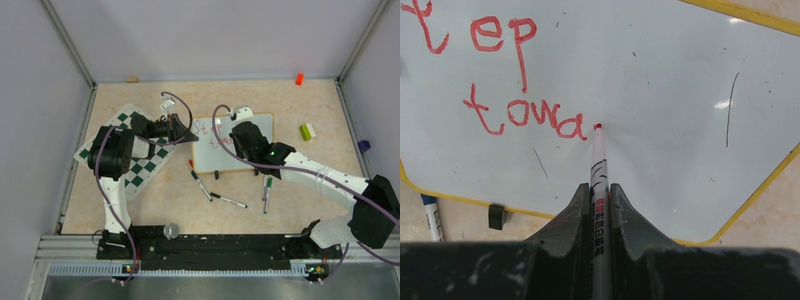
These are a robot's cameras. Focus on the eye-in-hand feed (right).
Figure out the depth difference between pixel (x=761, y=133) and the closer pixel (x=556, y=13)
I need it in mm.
34 mm more distance.

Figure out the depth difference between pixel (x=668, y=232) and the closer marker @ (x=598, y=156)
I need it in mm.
101 mm more distance.

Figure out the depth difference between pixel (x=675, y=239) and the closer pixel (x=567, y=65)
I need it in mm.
103 mm more distance.

